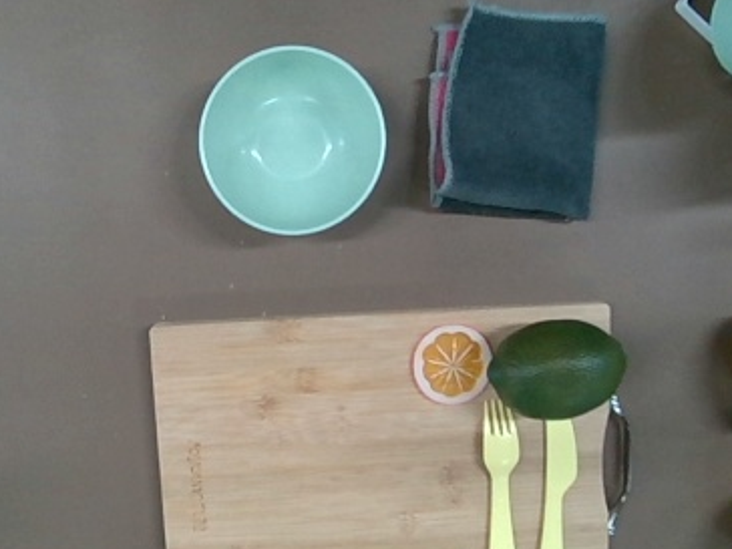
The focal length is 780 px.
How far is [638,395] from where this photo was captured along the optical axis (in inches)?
23.62

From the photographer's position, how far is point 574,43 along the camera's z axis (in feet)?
1.81

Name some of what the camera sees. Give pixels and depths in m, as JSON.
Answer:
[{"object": "cutting board", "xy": [318, 481], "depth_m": 0.570}]

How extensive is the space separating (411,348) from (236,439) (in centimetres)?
14.3

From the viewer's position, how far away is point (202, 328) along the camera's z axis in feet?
1.81

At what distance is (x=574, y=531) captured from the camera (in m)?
0.59

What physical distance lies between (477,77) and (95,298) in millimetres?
313

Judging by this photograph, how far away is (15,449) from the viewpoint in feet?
1.83

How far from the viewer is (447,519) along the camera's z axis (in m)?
0.58

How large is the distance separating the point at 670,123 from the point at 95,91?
411 mm

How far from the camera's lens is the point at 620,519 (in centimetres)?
60.9

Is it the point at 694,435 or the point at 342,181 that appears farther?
the point at 694,435

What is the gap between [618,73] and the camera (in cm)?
57.4

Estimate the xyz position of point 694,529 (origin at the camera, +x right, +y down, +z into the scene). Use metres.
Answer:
(0.249, 0.195, 0.616)

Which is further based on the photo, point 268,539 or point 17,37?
point 268,539

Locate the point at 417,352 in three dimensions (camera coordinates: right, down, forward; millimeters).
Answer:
(35, 56, 563)

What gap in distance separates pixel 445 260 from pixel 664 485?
0.24 m
